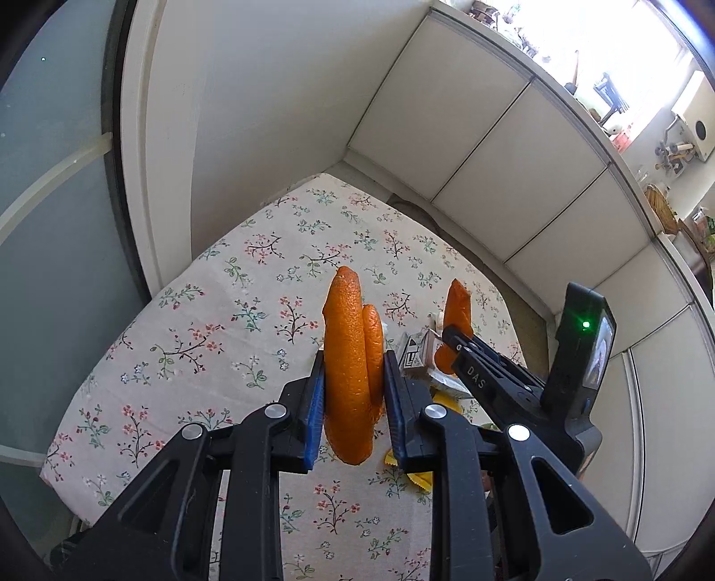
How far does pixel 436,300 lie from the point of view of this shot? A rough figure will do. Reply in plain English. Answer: It's roughly 422 mm from the lens.
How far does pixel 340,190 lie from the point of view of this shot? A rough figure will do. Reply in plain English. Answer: It's roughly 475 mm from the lens.
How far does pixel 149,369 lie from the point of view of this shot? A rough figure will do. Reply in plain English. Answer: It's roughly 202 mm from the lens.
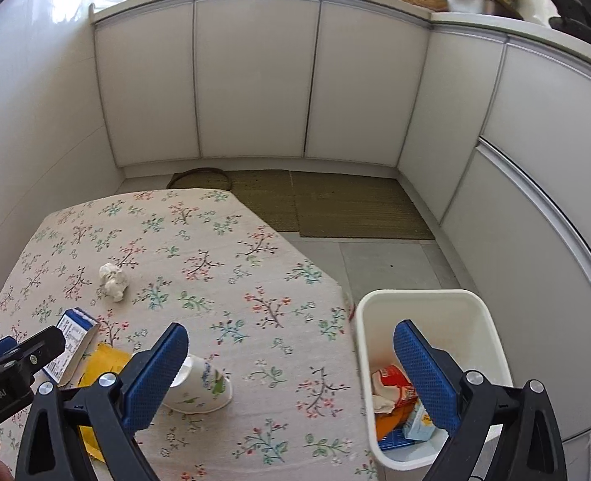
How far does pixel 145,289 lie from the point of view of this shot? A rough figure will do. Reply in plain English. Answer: It's roughly 282 mm from the lens.
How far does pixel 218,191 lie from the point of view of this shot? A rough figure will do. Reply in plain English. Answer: It's roughly 444 mm from the lens.
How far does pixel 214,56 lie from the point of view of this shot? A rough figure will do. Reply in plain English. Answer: It's roughly 647 mm from the lens.
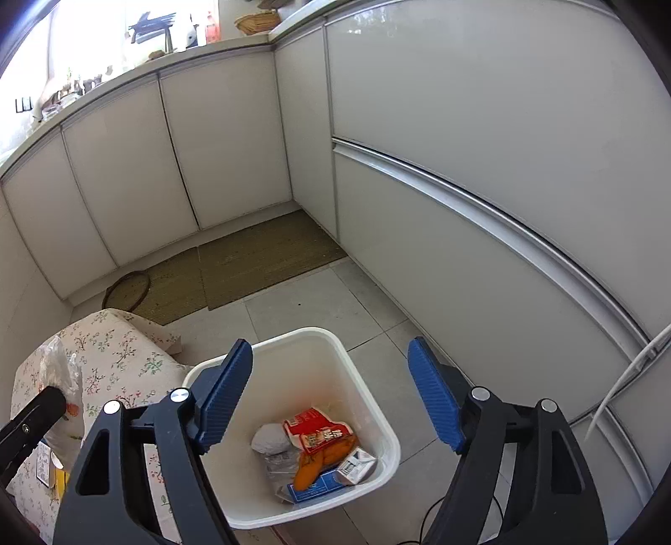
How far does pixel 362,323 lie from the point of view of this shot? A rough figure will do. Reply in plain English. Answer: It's roughly 664 mm from the lens.
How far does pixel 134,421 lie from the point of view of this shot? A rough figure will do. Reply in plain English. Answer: It's roughly 55 mm from the lens.
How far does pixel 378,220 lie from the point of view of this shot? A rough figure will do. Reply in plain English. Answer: It's roughly 535 mm from the lens.
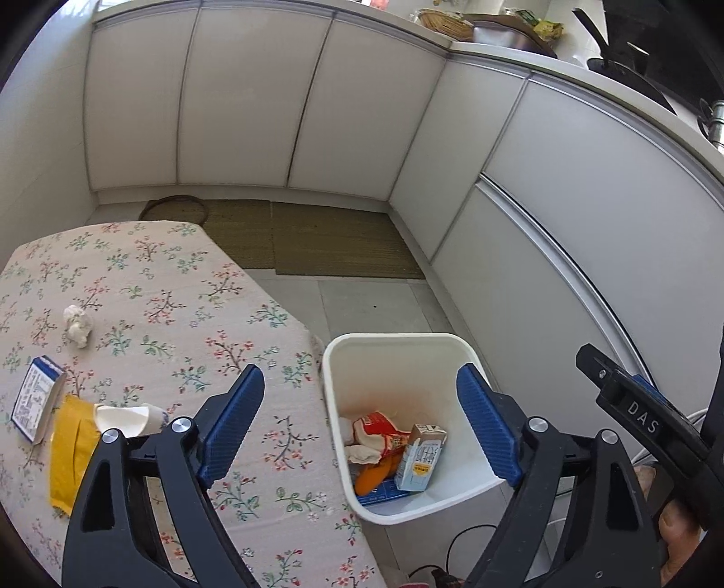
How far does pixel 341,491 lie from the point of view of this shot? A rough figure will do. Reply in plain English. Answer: It's roughly 206 mm from the lens.
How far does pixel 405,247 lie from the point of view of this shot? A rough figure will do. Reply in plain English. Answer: It's roughly 1017 mm from the lens.
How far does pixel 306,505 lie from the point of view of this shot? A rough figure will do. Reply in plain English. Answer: It's roughly 189 mm from the lens.
